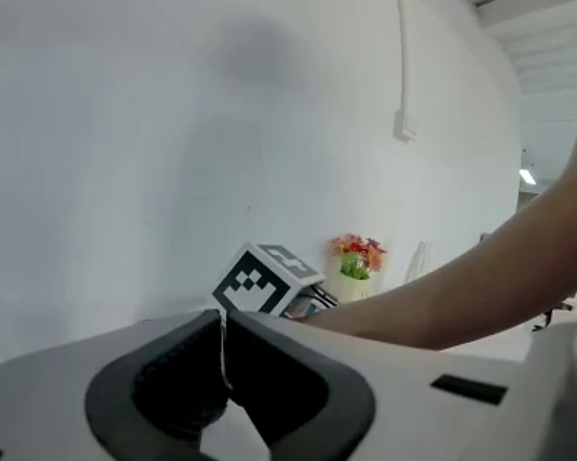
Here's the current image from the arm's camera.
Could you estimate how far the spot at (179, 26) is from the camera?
376 mm
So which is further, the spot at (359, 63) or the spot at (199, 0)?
The spot at (359, 63)
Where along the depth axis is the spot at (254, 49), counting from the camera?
479 mm
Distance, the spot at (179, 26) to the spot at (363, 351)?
651 mm
